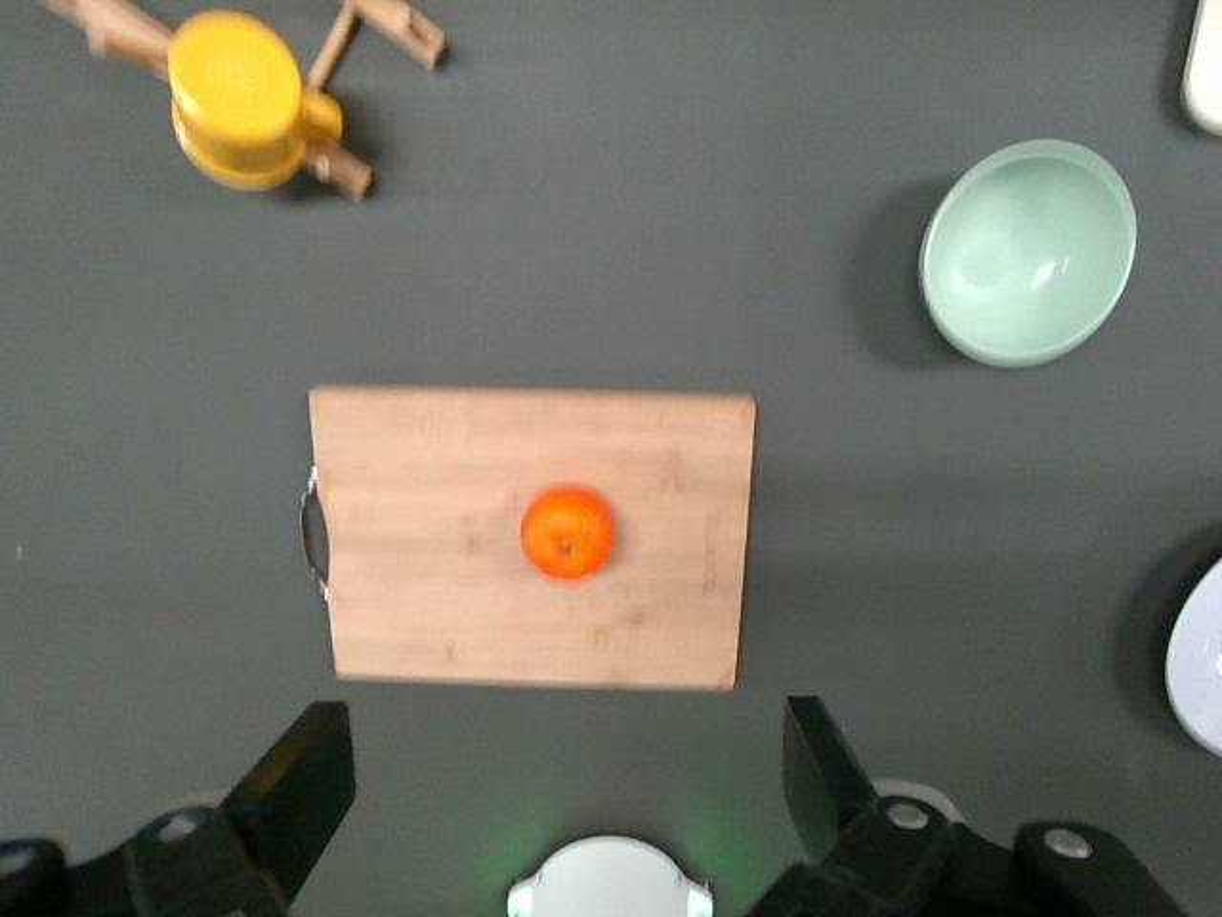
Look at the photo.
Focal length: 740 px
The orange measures 7 centimetres across.
